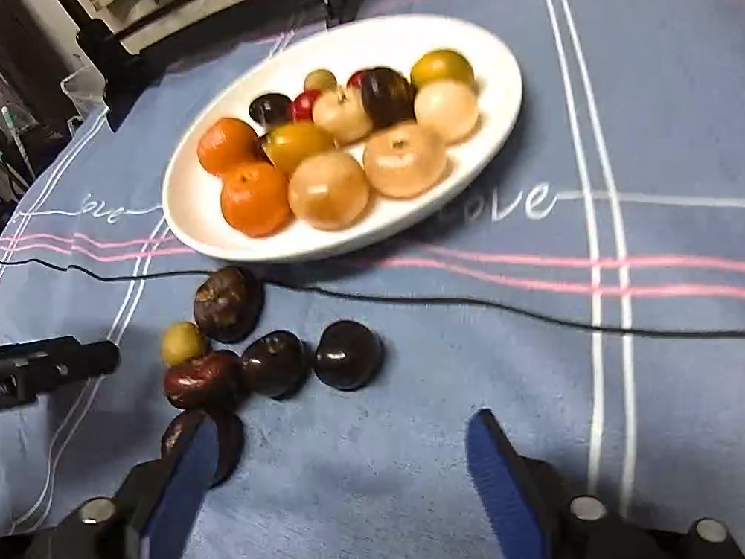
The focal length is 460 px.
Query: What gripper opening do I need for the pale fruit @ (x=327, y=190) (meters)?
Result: 0.044
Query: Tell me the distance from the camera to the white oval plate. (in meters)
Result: 0.327
